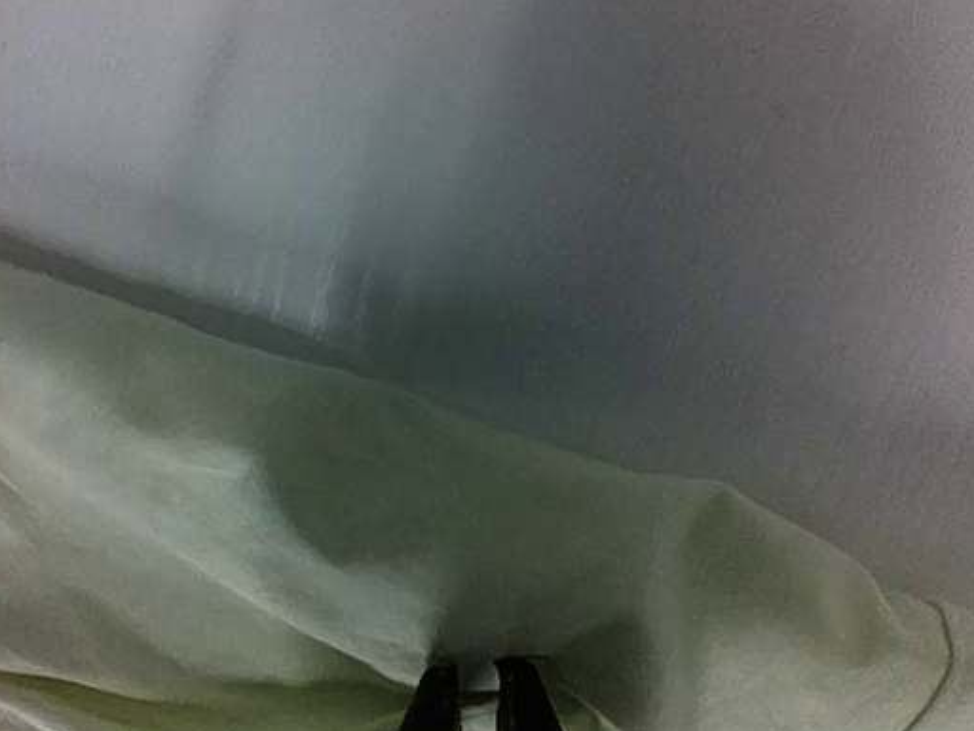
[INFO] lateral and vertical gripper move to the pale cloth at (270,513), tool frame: left: 3.0 cm / up: 2.9 cm
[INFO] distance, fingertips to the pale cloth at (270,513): 4.3 cm
